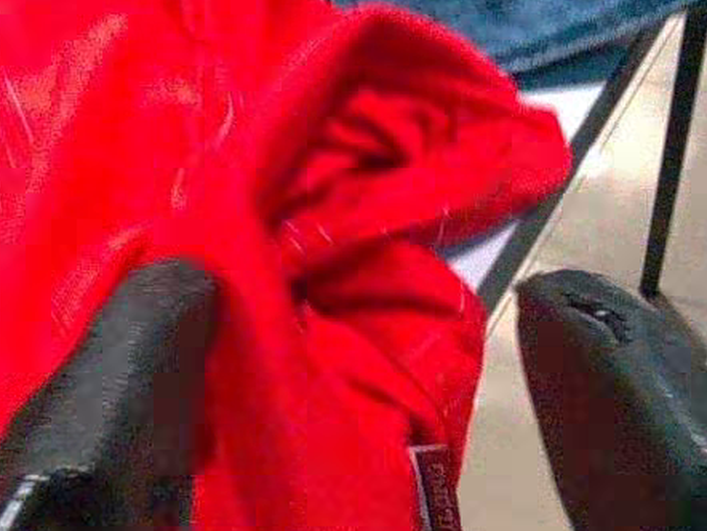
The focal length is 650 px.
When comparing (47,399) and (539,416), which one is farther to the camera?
(539,416)

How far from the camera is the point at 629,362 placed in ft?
0.238

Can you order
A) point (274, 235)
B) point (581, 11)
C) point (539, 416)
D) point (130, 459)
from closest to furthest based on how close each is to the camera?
point (130, 459)
point (539, 416)
point (274, 235)
point (581, 11)

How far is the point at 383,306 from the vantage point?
0.151 meters

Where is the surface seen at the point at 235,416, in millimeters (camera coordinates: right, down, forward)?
(-19, 24, 102)

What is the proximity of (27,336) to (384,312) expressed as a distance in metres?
0.076

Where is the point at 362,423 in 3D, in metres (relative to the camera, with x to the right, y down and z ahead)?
(0.002, 0.030, 0.125)

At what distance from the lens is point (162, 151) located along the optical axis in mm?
154

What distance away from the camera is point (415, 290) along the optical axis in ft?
0.498

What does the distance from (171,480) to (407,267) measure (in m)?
0.089

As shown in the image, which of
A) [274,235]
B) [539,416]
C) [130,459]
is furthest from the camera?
[274,235]

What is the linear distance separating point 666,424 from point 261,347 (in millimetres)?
59

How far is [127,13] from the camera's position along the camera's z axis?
175mm

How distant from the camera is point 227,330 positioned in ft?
0.333

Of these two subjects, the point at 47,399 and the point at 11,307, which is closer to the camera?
the point at 47,399

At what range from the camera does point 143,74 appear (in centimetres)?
16.5

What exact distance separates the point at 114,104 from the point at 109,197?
0.029 meters

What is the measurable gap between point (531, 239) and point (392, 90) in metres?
0.054

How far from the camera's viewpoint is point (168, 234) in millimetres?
114

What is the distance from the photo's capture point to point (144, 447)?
0.214 feet

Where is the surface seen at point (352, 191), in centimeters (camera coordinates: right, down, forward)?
(0.0, -1.8, 16.0)

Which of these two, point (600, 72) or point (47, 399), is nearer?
point (47, 399)

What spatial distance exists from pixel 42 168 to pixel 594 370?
0.118 meters
